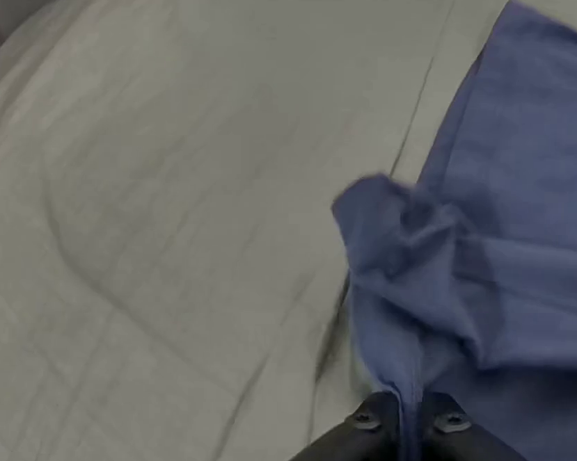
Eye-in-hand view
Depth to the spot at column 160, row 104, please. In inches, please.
10.0in
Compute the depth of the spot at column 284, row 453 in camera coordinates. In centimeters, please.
13.7cm
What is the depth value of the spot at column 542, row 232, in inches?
5.7in
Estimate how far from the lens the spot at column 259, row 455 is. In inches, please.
5.4in
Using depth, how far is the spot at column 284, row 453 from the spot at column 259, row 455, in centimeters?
1.0cm
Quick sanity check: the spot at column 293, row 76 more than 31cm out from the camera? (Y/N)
N
